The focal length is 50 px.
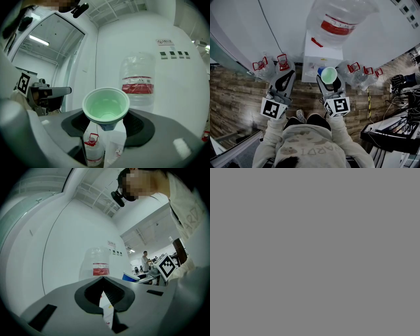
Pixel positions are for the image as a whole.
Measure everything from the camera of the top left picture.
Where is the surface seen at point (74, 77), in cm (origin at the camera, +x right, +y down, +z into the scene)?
(-49.0, -11.1, 77.4)

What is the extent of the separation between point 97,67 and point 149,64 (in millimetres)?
721

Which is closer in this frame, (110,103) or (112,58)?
(110,103)

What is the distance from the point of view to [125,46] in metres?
0.632

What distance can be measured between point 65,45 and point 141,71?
3.589 metres

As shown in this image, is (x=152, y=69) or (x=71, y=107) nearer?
(x=152, y=69)

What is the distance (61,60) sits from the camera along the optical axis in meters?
2.964

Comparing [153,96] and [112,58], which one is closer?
[153,96]

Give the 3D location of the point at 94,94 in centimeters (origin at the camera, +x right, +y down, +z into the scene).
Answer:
(-2.2, 2.3, 10.8)

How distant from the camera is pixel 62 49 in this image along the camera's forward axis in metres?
2.185

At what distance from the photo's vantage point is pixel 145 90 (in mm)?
246

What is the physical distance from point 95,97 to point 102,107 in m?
0.030

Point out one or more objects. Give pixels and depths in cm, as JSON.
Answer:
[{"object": "cup", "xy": [105, 107], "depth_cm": 11.7}]

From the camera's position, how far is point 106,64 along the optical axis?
28.94 inches

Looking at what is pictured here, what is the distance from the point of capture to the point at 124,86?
0.325 meters

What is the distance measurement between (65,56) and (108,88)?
13.199ft

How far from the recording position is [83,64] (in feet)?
2.938

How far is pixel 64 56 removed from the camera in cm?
266.9
